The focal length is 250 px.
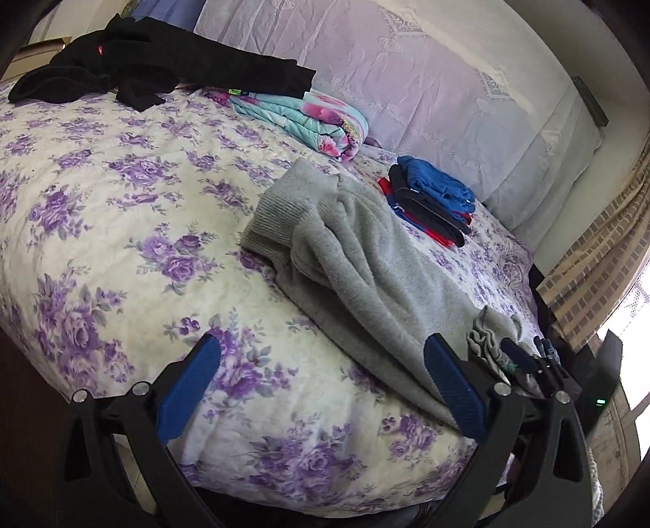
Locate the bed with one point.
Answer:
(101, 211)

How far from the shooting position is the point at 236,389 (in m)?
0.116

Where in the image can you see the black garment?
(162, 68)

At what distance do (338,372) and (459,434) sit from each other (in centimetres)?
15.1

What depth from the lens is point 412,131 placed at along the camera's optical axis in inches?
33.24

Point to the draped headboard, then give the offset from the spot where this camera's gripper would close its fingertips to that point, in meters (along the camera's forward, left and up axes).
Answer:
(406,81), offset (0.596, -0.328, 0.752)

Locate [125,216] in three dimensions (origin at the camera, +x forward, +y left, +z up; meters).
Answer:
(0.134, 0.139, 0.036)

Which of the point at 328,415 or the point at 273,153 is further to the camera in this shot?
the point at 273,153

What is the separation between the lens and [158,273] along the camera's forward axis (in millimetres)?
126

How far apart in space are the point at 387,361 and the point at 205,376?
0.397 ft

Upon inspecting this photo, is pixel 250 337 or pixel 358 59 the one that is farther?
pixel 358 59

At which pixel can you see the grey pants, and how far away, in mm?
(365, 260), 170 mm

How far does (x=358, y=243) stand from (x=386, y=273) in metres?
0.030

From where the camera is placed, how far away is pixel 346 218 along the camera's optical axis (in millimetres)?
170

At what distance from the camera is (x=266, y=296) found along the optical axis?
164 millimetres

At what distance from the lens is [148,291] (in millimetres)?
116

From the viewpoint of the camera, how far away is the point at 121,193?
142 millimetres

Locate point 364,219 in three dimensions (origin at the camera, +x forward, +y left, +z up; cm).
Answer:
(18.0, -3.1, 3.5)

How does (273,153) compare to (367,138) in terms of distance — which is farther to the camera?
(367,138)

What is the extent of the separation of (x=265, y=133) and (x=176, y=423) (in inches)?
20.47

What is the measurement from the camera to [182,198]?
0.183 m
